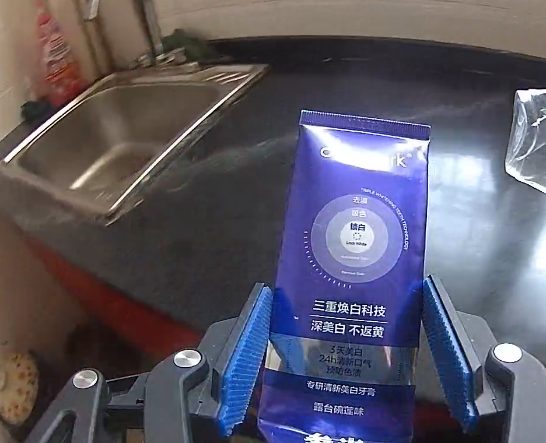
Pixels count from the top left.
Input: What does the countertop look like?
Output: It is a dark, shiny countertop with a metal sink set into it.
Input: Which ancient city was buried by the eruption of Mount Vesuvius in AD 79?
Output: Pompeii
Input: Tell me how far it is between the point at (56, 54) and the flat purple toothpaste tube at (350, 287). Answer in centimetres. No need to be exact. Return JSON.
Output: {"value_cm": 93}
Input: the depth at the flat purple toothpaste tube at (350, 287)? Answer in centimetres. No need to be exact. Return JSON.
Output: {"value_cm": 12}
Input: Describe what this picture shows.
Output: A gripper with blue pads holds a purple tube with Chinese writing above a dark counter, with a metal sink to the left and a clear plastic item at the right edge.
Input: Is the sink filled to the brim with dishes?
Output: No, it looks empty.
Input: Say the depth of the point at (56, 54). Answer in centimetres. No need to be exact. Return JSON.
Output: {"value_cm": 71}
